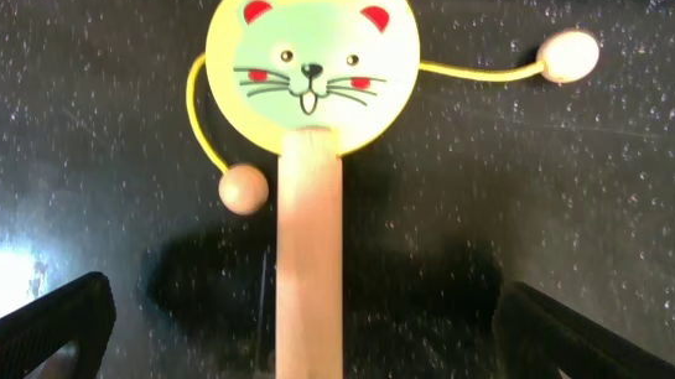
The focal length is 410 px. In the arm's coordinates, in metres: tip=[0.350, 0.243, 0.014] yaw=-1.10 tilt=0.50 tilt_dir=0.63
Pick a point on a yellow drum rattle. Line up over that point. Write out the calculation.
Yellow drum rattle: pixel (315, 63)
Going straight down, the gripper lands at: (305, 284)
Offset right in the image ~ 0.001 m
Offset up in the image ~ 0.053 m
Image right, in the arm's axes = (cos(yaw), sin(yaw)) = (cos(-1.10), sin(-1.10)) = (0.454, -0.891)
Image up, in the arm's axes = (-sin(yaw), cos(yaw)) = (0.891, 0.454)
Move = offset right * image right + offset up * image up = 0.001 * (0.454, -0.891) + 0.053 * (0.891, 0.454) = (0.048, 0.023) m
Target = tip + move = (0.350, 0.243) + (0.048, 0.023) = (0.398, 0.266) m
Length of the move = sqrt(0.048**2 + 0.023**2) = 0.053 m
Lined up already (within 0.02 m)? 0.053 >= 0.02, so no
